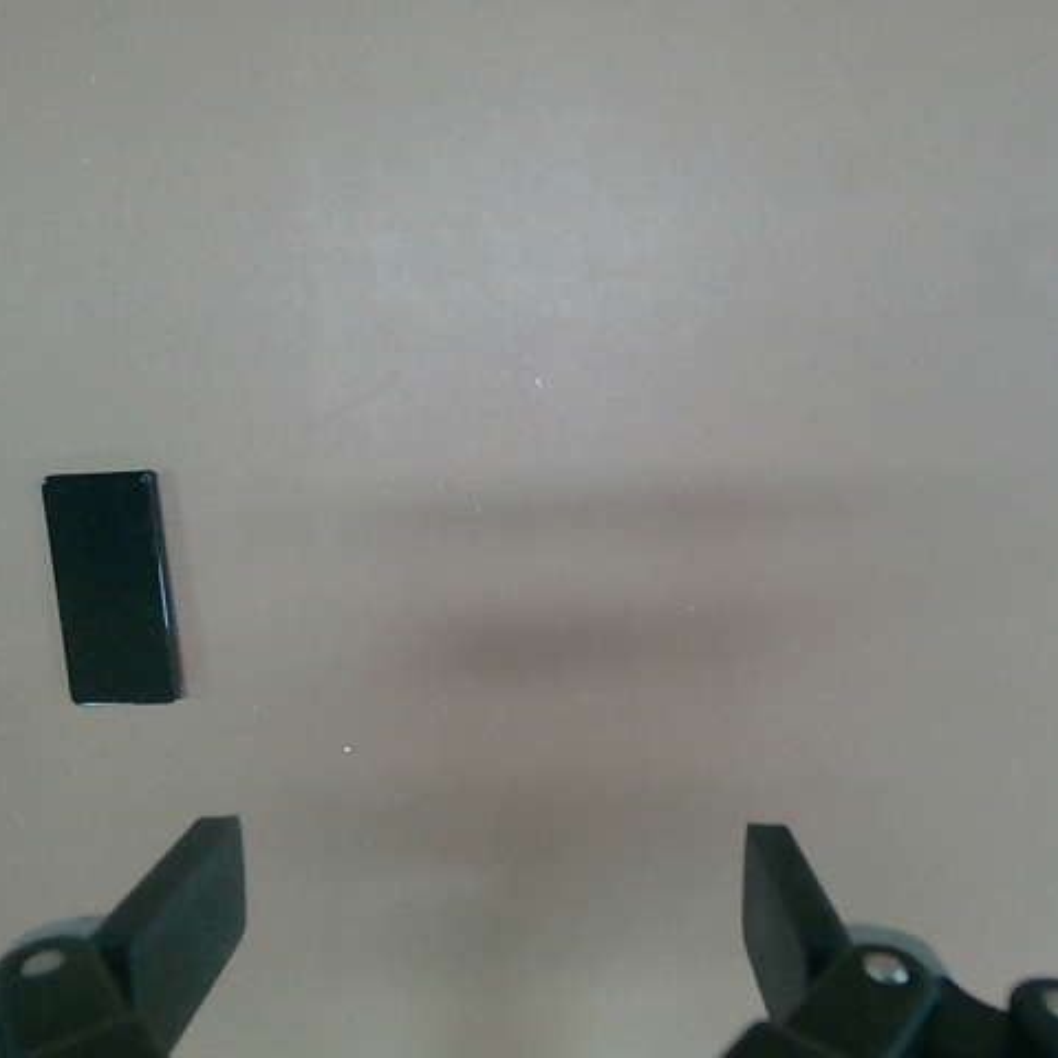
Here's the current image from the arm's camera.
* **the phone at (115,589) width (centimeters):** 7.7
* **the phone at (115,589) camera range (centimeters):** 55.7
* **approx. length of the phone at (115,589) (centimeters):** 15.6
